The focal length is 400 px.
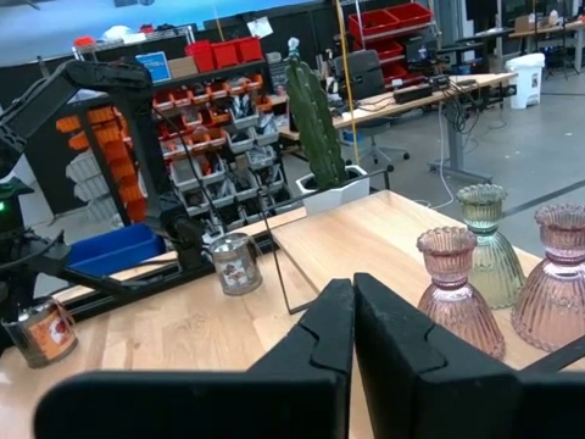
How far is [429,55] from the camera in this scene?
3401mm

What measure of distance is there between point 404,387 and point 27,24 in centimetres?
537.2

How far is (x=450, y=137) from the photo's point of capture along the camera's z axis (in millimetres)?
2890

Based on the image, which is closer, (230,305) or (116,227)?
(230,305)

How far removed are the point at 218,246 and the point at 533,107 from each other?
4734 millimetres

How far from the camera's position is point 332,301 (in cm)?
8.4

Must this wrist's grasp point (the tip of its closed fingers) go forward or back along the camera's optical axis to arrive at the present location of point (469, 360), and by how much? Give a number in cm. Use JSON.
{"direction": "back", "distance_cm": 4.9}

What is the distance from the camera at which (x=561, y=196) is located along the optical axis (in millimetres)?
2425

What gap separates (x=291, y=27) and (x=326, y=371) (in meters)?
5.186

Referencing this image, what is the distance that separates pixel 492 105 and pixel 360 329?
5.338 m

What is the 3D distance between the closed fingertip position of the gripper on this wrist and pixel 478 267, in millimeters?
255

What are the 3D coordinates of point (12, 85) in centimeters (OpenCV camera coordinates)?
(-263.4, -125.9, 386.7)

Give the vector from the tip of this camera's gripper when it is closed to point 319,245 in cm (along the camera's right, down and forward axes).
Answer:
(1.9, 1.4, 38.9)

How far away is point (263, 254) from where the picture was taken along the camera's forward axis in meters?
0.843

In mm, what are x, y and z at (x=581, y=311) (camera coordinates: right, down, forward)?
(196, 62, 256)

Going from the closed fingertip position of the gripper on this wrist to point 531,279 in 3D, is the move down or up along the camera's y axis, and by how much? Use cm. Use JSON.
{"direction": "down", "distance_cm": 2.5}

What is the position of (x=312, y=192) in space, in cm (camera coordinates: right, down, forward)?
(3.7, -4.9, 71.9)

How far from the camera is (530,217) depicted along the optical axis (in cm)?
231.4

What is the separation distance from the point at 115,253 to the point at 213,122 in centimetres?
92.0

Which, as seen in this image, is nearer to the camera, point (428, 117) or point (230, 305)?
point (230, 305)

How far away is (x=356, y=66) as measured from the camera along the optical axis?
3276mm

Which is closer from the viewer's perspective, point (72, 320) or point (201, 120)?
point (72, 320)

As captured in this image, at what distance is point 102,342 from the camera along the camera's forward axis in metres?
0.681

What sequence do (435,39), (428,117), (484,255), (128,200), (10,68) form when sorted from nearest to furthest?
(484,255) < (128,200) < (435,39) < (10,68) < (428,117)

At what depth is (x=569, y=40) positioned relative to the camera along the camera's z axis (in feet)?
15.590

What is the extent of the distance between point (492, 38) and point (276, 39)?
7.869 ft

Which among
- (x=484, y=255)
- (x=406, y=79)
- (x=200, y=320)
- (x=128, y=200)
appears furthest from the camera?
(x=406, y=79)
